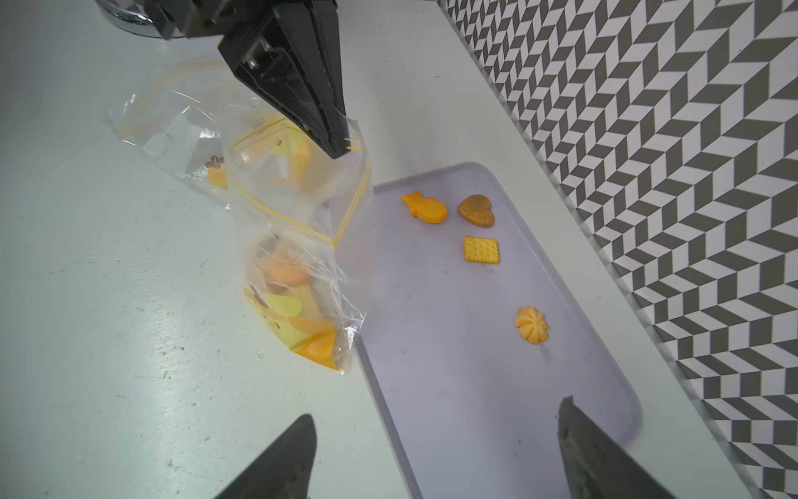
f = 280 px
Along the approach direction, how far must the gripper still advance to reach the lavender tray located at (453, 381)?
6.3 in
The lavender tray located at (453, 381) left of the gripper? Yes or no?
No
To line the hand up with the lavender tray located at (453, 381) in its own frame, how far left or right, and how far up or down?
Right 1.5 in, down 6.5 in
